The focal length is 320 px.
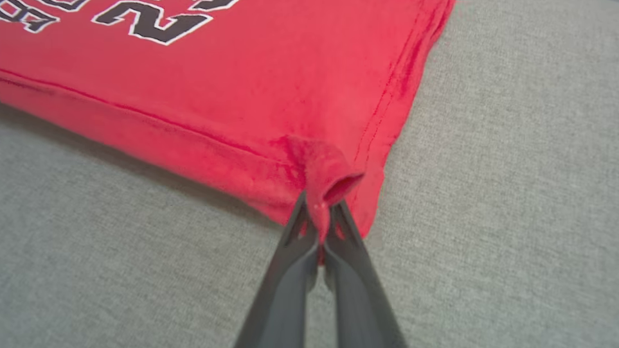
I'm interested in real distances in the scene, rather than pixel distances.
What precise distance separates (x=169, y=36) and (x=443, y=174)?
0.621 feet

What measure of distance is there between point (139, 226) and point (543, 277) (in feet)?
0.626

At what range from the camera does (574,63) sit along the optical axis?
201mm

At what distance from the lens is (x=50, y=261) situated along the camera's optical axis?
0.152 meters

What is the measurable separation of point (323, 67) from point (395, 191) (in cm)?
8.7

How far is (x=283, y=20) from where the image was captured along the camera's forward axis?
0.695 ft

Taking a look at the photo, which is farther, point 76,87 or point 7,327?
point 76,87

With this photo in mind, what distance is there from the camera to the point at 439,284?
139 mm

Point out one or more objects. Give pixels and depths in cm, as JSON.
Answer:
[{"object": "garment", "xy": [168, 36], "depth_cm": 20.3}]

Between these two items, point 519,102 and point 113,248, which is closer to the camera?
point 113,248

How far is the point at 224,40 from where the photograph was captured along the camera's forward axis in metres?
0.203

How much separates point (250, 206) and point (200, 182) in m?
0.027

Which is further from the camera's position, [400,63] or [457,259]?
[400,63]

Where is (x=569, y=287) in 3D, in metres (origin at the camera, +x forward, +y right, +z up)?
(0.136, 0.115, -0.050)

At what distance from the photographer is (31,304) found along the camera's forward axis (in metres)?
0.145

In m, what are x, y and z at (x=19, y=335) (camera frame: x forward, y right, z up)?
(0.140, -0.135, -0.075)

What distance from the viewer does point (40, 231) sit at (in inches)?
6.25

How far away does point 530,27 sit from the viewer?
0.220 meters
